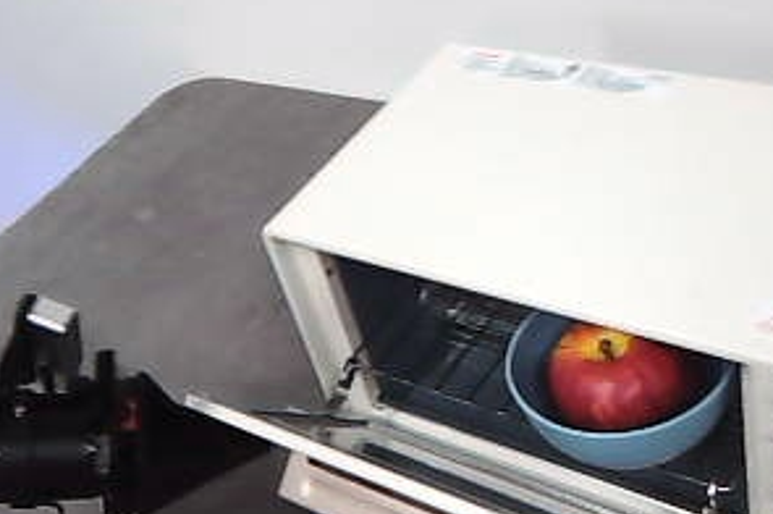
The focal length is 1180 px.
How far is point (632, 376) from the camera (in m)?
0.607
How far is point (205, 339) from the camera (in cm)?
93.3
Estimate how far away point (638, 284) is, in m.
0.571
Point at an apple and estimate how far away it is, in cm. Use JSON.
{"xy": [617, 381], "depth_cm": 61.1}
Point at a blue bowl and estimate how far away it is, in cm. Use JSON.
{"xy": [656, 444], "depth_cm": 61.2}
